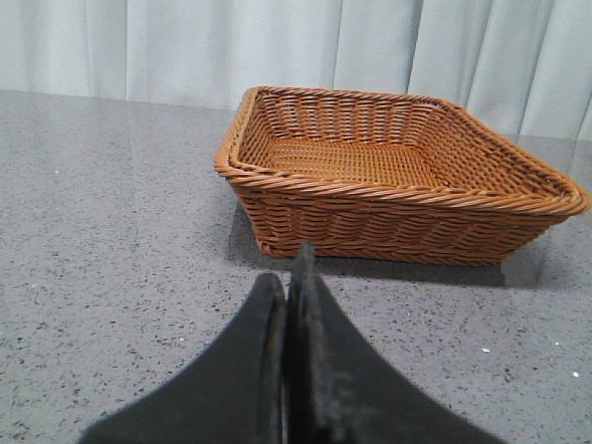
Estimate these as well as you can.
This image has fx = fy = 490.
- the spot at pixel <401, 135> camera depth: 23.5 in.
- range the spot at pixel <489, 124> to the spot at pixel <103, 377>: 28.5 in.
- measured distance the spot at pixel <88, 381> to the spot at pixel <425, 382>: 6.1 in.
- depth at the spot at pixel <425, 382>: 9.6 in.
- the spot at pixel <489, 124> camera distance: 31.0 in.
